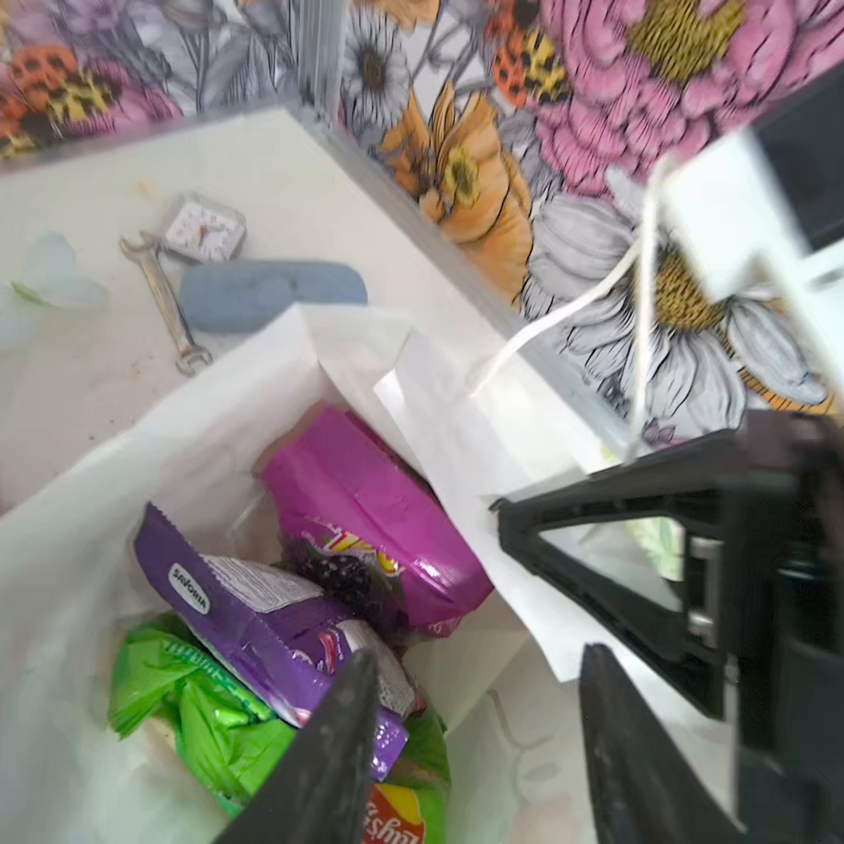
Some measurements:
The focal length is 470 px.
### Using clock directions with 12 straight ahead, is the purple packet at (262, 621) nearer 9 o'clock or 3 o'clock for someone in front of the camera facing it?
3 o'clock

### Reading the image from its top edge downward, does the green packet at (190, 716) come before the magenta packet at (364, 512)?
No

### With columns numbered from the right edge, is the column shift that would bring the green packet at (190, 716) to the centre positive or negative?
Negative

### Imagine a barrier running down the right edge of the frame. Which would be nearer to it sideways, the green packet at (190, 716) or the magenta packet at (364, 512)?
The magenta packet

